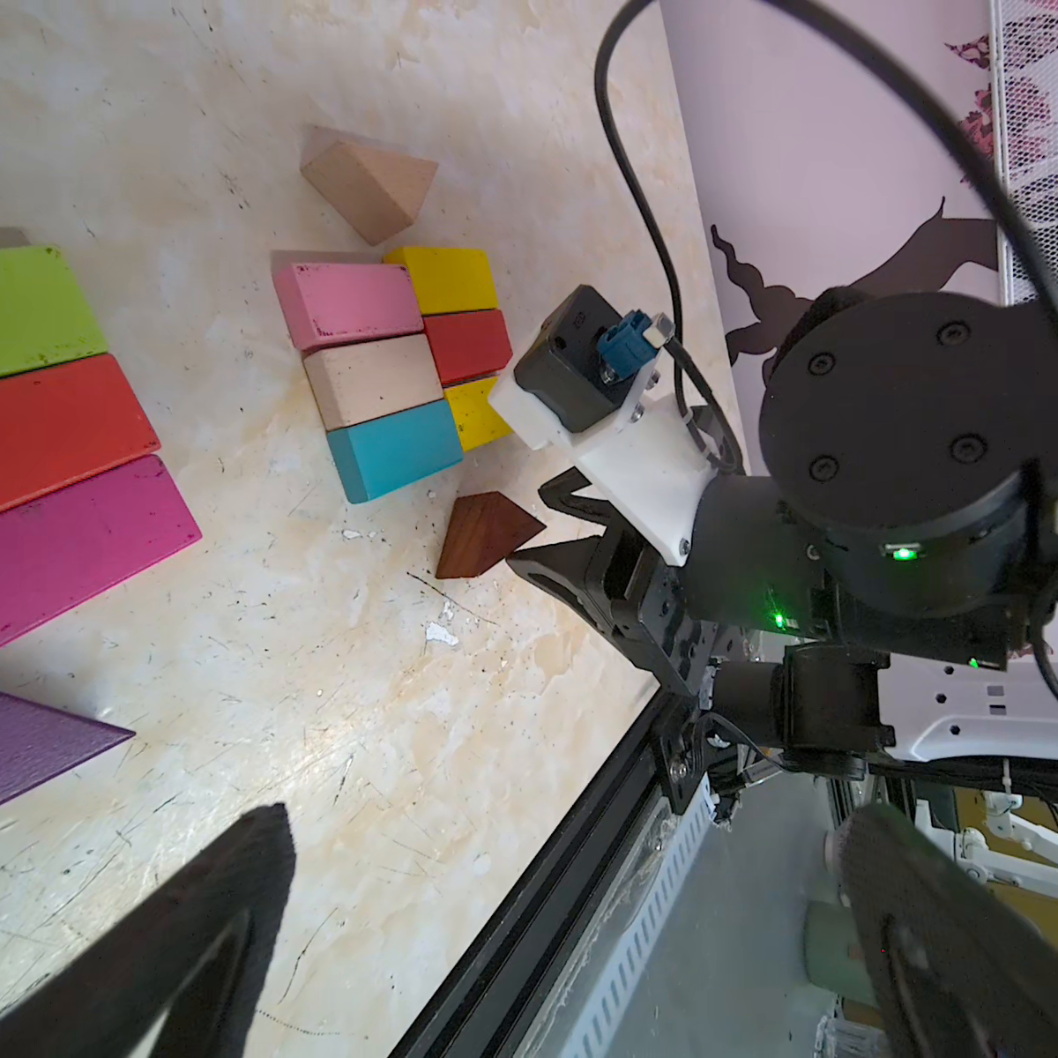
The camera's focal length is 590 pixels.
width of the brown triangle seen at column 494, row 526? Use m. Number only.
0.046
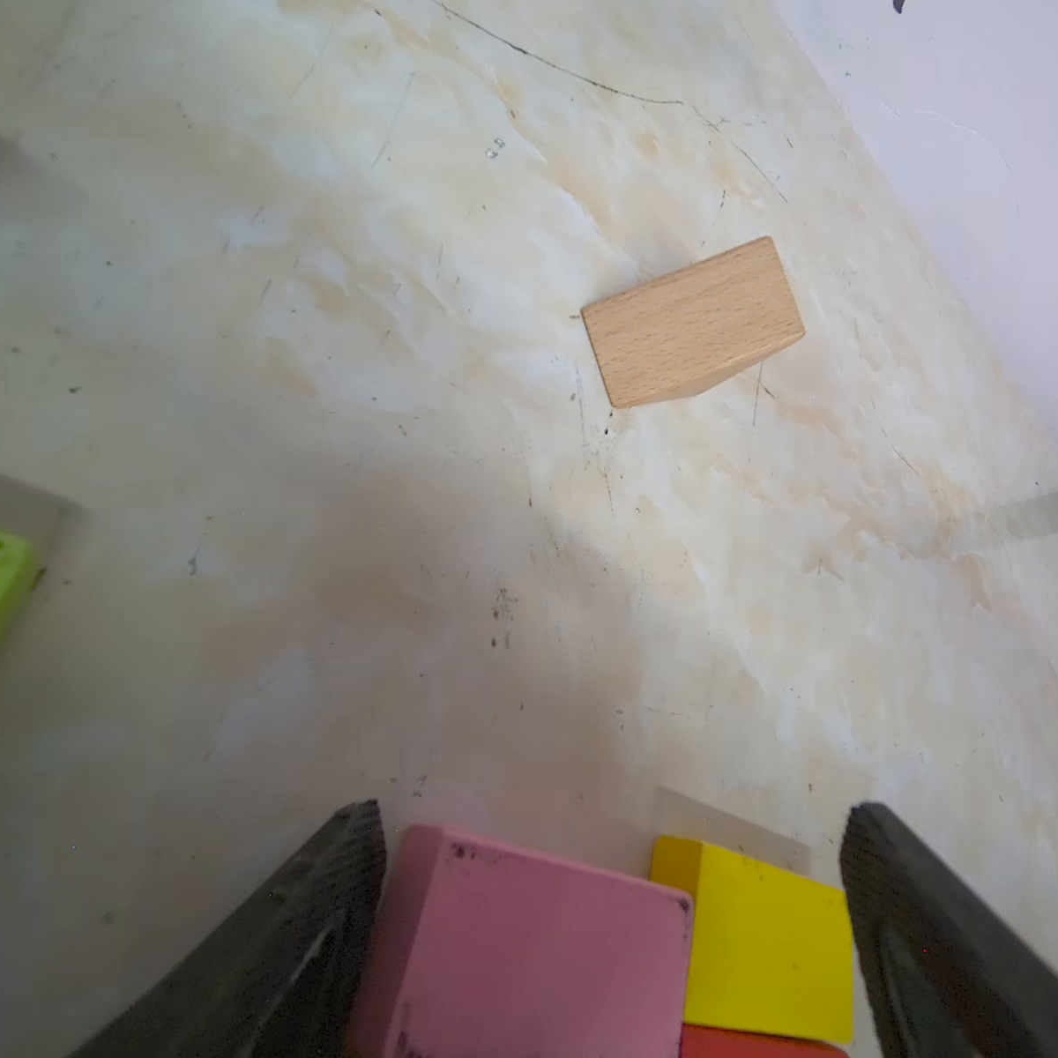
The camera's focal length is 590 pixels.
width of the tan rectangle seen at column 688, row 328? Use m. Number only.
0.031
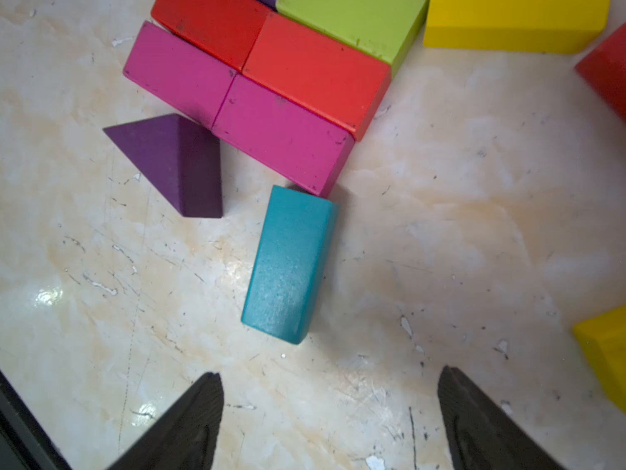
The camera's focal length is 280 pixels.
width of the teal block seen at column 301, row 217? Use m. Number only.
0.031
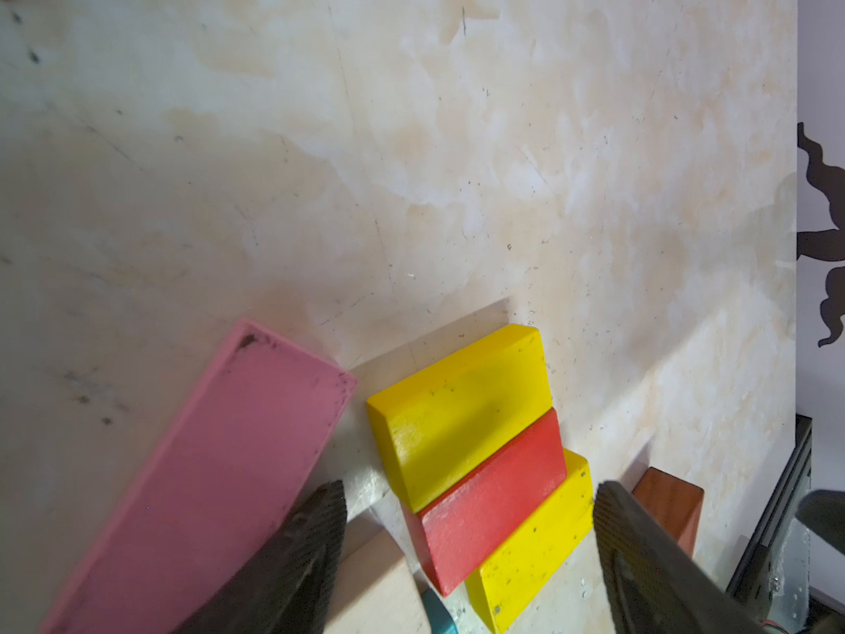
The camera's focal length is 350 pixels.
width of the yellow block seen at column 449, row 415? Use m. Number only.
0.032
